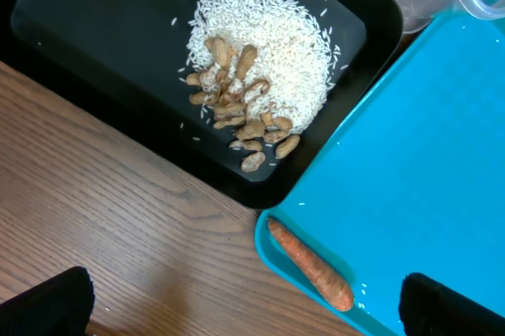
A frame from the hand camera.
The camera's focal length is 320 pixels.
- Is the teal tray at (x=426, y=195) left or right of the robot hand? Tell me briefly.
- My answer: right.
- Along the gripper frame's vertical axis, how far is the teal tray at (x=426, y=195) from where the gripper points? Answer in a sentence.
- Shift 8.7cm down.
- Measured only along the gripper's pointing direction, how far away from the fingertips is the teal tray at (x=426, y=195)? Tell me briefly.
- Estimated 19.9cm.
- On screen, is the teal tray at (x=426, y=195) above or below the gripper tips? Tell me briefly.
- The teal tray at (x=426, y=195) appears above the gripper tips in the photo.
